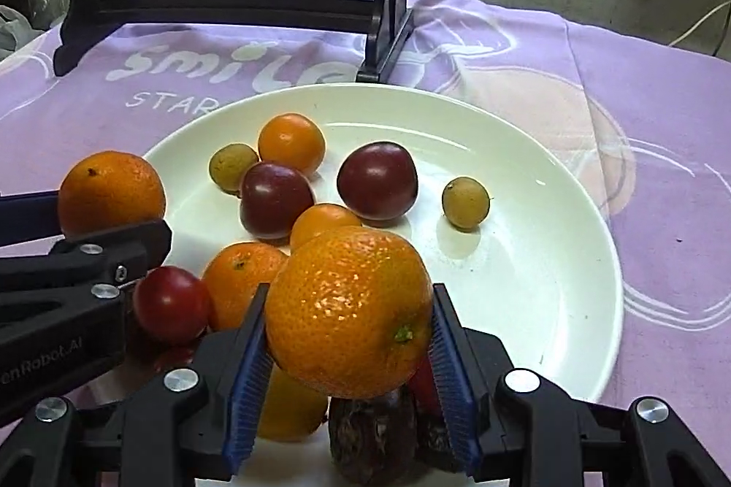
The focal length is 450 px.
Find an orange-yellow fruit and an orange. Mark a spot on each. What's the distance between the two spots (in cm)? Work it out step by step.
Orange-yellow fruit: pixel (242, 266), depth ≈ 17.0 cm
Orange: pixel (348, 305), depth ≈ 9.0 cm
Difference across the image ≈ 4.3 cm
Depth difference = 17.0 − 9.0 = 8.0 cm
Distance = √(difference across the image² + depth difference²) = √(4.3² + 8.0²) = 9.1 cm
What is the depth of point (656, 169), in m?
0.256
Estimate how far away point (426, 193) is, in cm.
24.9
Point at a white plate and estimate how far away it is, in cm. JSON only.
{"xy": [534, 279], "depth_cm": 20.4}
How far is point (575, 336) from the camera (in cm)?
17.0
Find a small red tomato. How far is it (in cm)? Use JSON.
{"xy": [174, 302], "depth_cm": 14.6}
